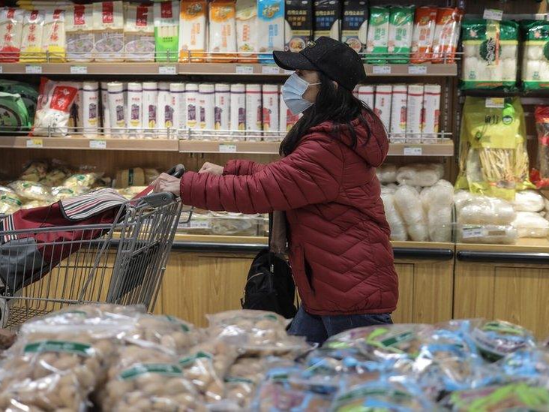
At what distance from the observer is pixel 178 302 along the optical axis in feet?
13.1

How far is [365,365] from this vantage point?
1.47 metres

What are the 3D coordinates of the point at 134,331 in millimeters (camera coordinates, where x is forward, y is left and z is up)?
(1481, 268, -240)

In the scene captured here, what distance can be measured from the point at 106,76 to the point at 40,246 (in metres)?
2.37

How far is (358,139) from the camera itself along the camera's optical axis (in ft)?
8.56

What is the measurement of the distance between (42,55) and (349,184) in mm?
2387

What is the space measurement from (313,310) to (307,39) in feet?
6.16

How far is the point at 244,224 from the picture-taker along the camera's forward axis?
3997 millimetres

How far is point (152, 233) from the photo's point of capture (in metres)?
2.45

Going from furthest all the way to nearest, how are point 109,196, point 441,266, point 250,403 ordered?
point 441,266 > point 109,196 > point 250,403

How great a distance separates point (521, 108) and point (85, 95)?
2461 millimetres

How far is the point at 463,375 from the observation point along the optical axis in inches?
56.3

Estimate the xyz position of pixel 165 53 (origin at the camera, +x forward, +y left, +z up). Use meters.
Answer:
(4.29, 0.61, 0.85)

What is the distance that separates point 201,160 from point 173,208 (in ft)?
7.19

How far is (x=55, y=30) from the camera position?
4.32 meters

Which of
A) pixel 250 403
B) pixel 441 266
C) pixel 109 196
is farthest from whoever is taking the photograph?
pixel 441 266

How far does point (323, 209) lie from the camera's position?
2.68m

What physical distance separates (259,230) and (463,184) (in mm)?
1231

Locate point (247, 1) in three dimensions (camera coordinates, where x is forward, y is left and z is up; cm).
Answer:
(422, 15, 111)

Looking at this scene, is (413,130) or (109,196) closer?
(109,196)

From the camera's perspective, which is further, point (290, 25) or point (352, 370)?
point (290, 25)

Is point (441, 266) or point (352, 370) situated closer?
point (352, 370)

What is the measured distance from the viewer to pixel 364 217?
8.93ft
